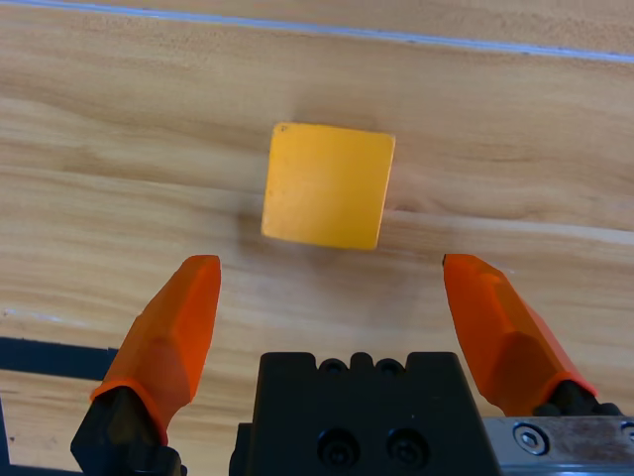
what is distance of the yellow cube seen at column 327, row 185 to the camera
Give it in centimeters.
12.5 centimeters
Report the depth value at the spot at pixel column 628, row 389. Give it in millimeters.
183 millimeters
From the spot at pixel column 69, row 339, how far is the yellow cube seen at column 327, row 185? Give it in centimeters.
16.1 centimeters
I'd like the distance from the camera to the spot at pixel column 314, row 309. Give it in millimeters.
182 millimeters
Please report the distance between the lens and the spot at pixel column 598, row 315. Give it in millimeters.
174 millimeters
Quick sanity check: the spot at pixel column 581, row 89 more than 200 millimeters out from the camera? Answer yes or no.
No
